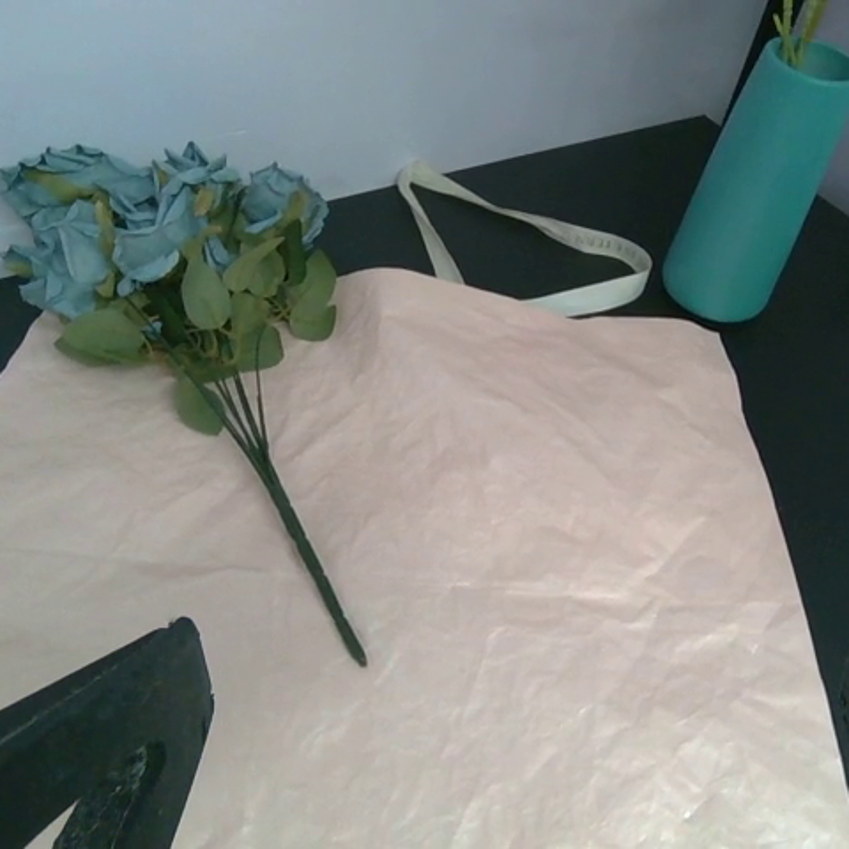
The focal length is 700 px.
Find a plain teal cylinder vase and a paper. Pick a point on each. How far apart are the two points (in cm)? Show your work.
Plain teal cylinder vase: at (777, 142), depth ≈ 49.4 cm
Paper: at (529, 487), depth ≈ 46.7 cm
Gap across the image ≈ 30.3 cm
Depth gap = 49.4 - 46.7 = 2.7 cm
Straight-line distance = sqrt(gap across the image^2 + depth gap^2) = sqrt(30.3^2 + 2.7^2) = 30.4 cm
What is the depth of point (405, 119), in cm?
64.1
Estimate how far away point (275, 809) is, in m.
0.334
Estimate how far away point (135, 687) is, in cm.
7.8
